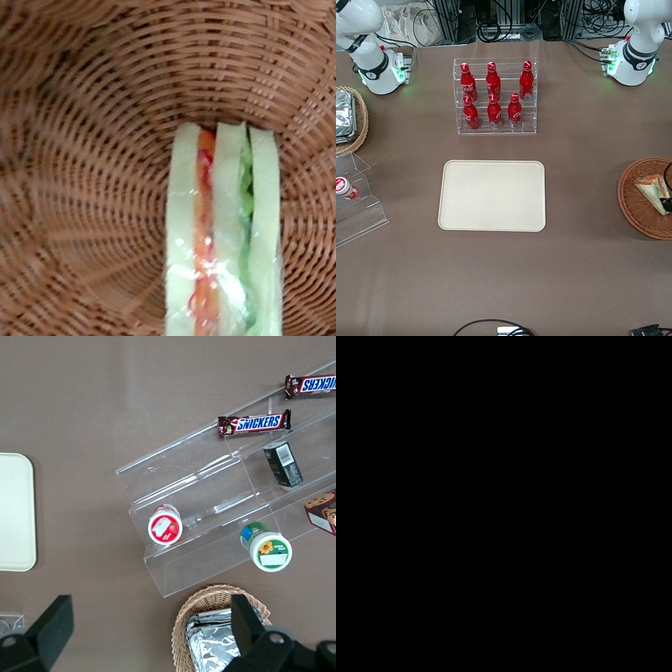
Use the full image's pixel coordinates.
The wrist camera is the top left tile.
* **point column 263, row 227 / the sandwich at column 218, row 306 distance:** 40 millimetres
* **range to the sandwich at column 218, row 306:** 189 millimetres
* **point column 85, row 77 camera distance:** 241 millimetres
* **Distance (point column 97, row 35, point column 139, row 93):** 32 millimetres
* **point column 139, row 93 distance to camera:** 236 millimetres
